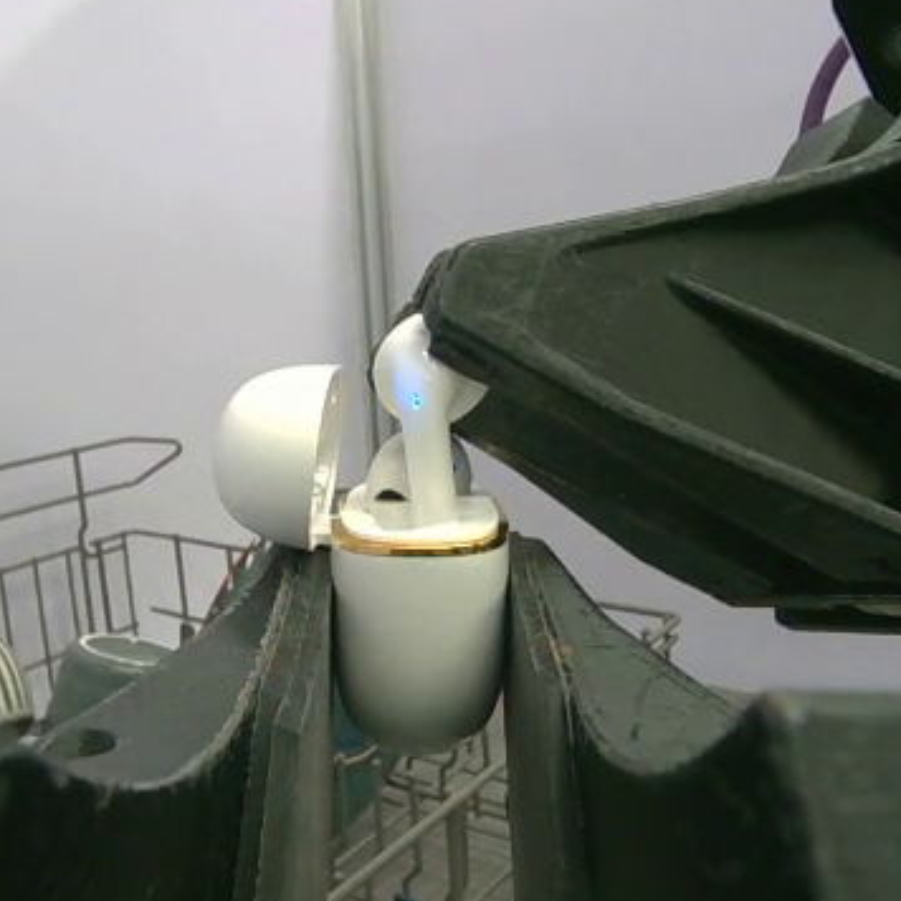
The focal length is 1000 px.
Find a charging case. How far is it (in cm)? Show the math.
Location: (418, 628)
Edge pixels: (282, 370), (488, 719)
Size in pixels = sqrt((488 - 282)^2 + (719 - 370)^2) = 405 px
Actual size ≈ 5.1 cm
Depth = focal length * actual size / size in pixels = 1000 * 5.1 / 405 = 12.6 cm
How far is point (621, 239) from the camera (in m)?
0.132
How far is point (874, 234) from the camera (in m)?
0.149
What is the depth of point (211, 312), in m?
0.895
